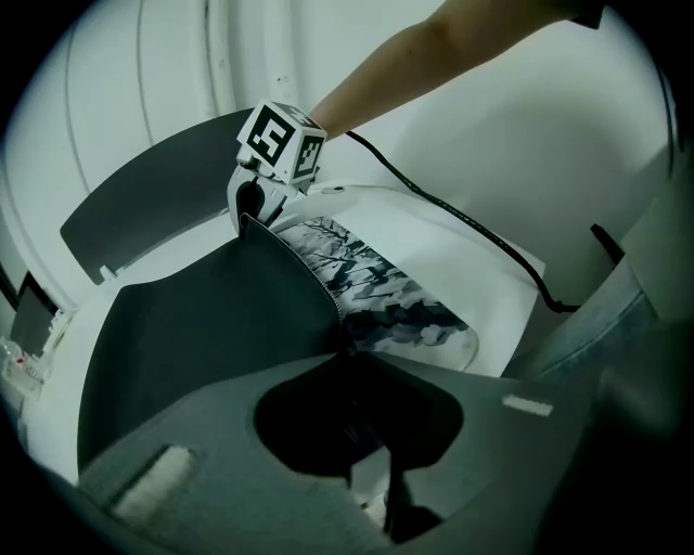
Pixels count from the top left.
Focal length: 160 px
Question: depth of the black underside located at <205, 335>
Answer: About 12.3 centimetres

Question: Give me the depth of the point at <349, 327>.
Answer: About 13.6 centimetres

Question: Please compute the straight-line distance between the point at <402, 165> and the point at <309, 195>.
Answer: About 25.1 centimetres

Question: camera to the point at <222, 376> distance pls
Answer: About 10.4 centimetres

Question: How far is the black underside located at <205, 335> to the point at <222, 376>?
Answer: About 4.7 centimetres

Question: The point at <371, 175> closer than 70 centimetres to the lens? Return a boolean.
Answer: True

Question: How far away does the point at <402, 165> sit from the point where this was shot?
Answer: About 36.1 centimetres

